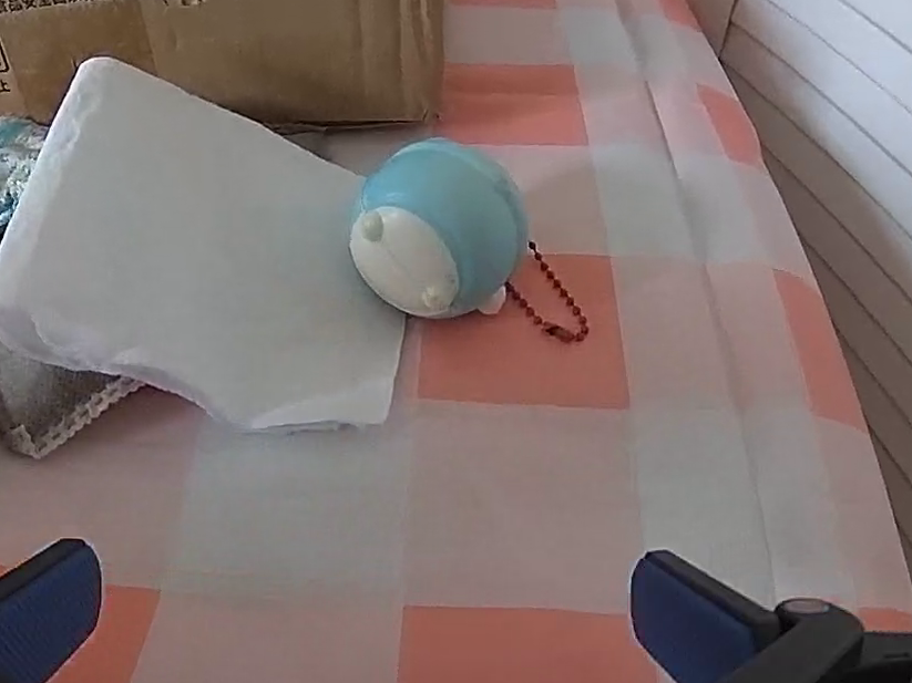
Name the smaller of the two real objects: the small blue plush toy or the white cloth at (172, 249). The small blue plush toy
Imagine someone sliding the white cloth at (172, 249) over to the small blue plush toy. Right or left, in the image? Right
